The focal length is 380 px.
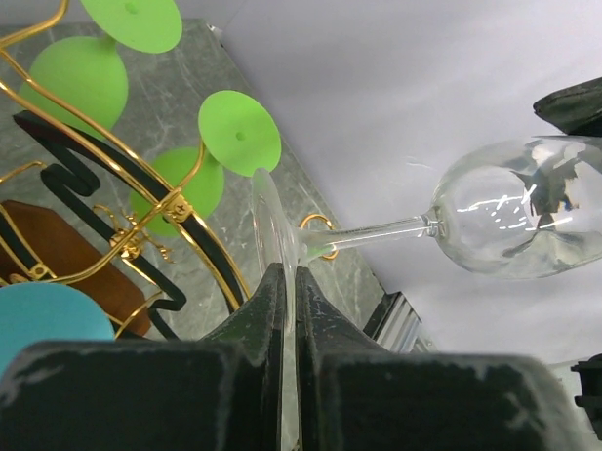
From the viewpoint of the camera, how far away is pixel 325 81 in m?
0.765

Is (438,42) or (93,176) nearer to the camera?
(93,176)

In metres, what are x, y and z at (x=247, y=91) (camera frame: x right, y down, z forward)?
(-0.112, -0.280, 0.795)

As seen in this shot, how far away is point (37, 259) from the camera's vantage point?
38.5 centimetres

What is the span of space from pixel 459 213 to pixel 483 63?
560 millimetres

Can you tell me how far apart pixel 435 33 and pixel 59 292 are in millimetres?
667

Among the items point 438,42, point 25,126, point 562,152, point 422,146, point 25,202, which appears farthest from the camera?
point 422,146

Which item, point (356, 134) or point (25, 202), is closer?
point (25, 202)

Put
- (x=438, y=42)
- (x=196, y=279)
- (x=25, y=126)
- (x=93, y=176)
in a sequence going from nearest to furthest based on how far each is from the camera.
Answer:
(x=25, y=126) < (x=93, y=176) < (x=196, y=279) < (x=438, y=42)

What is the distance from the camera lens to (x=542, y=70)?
0.585 metres

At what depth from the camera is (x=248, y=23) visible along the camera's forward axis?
0.791m

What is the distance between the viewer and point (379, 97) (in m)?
0.728

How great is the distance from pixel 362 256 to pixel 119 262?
1.719 ft

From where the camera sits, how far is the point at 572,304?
72.0cm

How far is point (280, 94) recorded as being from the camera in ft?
2.712

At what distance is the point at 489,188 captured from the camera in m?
0.177

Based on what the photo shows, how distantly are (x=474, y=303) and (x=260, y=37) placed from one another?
0.723 metres

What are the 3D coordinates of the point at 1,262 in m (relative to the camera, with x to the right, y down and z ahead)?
(-0.306, 0.038, 0.382)

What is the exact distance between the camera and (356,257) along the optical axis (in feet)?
2.743

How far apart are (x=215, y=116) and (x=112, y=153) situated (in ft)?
0.310

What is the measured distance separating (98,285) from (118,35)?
29.8 centimetres

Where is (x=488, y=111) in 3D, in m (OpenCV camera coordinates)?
(0.318, -0.193, 0.647)
